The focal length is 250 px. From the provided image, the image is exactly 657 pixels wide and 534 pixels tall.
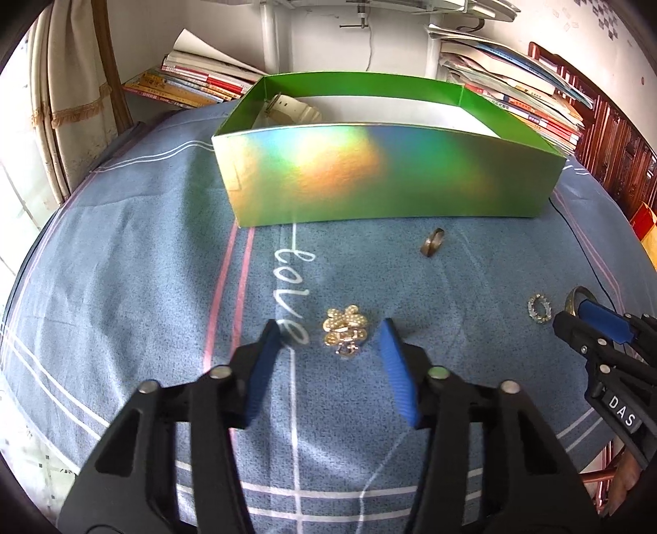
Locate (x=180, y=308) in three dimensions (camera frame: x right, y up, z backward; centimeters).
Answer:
(-9.0, -2.9, -13.3)

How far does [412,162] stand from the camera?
14.0 cm

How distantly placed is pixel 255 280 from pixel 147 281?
85 millimetres

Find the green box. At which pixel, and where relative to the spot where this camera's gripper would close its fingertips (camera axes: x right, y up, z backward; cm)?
(386, 180), offset (3.7, 8.5, -2.0)

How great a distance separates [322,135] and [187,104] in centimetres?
44.7

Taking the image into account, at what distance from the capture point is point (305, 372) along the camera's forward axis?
114 millimetres

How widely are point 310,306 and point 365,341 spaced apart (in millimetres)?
36

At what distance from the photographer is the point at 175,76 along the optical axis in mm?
316

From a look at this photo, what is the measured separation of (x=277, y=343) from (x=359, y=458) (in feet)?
0.223

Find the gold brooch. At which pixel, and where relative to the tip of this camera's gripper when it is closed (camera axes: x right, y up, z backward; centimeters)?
[343, 332], offset (0.8, 0.1, 1.3)

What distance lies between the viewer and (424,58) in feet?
1.380

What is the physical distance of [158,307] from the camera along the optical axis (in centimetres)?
13.3

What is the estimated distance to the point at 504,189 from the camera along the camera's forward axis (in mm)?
157

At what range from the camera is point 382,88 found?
0.261m

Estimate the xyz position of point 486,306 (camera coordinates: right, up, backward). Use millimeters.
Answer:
(99, -28, -134)

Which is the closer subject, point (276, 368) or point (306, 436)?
point (306, 436)

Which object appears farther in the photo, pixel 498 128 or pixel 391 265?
pixel 498 128

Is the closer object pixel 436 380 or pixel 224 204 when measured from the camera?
pixel 436 380

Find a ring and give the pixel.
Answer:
(431, 242)

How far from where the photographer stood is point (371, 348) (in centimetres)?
12.2
